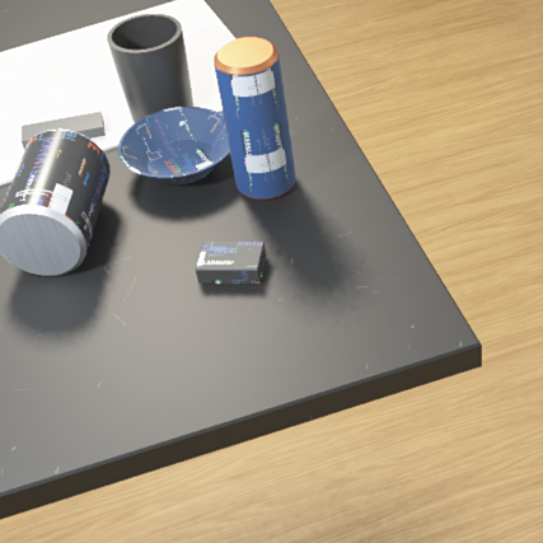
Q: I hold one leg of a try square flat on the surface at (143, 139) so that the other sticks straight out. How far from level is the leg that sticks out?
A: 42 deg
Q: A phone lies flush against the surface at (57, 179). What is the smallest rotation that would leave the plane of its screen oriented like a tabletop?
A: 25 deg
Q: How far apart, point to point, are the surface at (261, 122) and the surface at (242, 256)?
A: 11 centimetres
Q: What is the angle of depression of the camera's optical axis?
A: 42 deg
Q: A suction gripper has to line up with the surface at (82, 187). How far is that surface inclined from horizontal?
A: 57 deg
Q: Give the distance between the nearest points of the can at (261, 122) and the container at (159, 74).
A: 10 centimetres
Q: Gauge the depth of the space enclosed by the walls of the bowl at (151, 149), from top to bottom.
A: 2 centimetres
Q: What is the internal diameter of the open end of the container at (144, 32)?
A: 6 centimetres
